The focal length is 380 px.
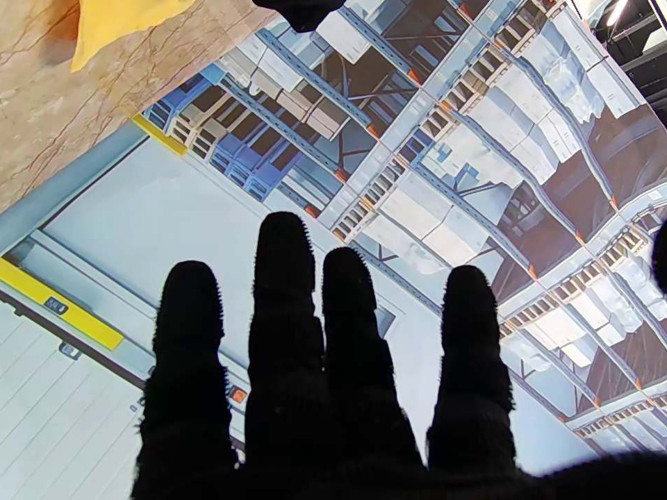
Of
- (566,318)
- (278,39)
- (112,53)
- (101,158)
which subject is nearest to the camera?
(112,53)

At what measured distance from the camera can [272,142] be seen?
0.515 metres

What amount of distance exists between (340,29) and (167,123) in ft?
1.030

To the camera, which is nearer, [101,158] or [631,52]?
[101,158]

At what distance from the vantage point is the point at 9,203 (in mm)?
393

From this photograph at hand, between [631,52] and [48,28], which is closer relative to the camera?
[48,28]

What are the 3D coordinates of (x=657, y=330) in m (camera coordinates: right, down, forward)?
(0.645, 0.161, 0.708)

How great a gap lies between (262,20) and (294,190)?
0.234 m

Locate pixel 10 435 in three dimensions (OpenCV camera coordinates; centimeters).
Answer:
(-30.7, 17.7, 37.7)

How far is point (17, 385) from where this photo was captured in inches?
15.19

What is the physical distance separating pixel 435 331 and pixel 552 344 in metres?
0.243

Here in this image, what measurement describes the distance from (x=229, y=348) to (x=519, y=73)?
28.61 inches

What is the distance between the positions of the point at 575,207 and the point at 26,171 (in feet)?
2.680

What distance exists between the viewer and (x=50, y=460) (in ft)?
1.255

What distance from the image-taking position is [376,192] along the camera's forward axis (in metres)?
0.551

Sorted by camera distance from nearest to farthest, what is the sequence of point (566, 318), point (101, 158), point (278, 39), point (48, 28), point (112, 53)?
point (48, 28), point (112, 53), point (101, 158), point (278, 39), point (566, 318)

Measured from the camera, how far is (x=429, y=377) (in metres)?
0.516

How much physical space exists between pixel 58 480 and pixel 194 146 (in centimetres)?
37.8

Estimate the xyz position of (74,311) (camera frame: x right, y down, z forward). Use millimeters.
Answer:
(-269, 64, 411)

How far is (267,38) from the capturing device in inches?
21.64

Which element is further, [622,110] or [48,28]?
[622,110]

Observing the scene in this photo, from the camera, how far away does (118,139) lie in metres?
0.454

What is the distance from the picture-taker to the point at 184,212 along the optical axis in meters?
0.464
